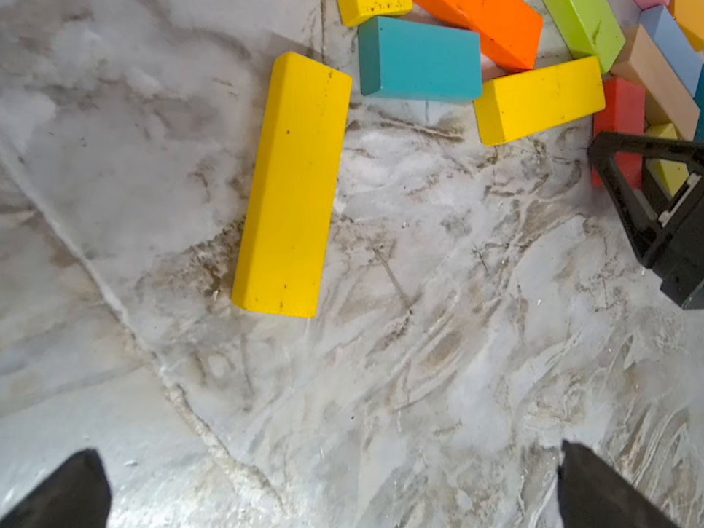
> Estimate the straight-line distance from the gripper tips to the lone yellow block seen at column 289, row 186. Roughly is fine.
10 cm
> How far the fingers are from the short teal block seen at column 420, row 58? Roughly is fine.
17 cm
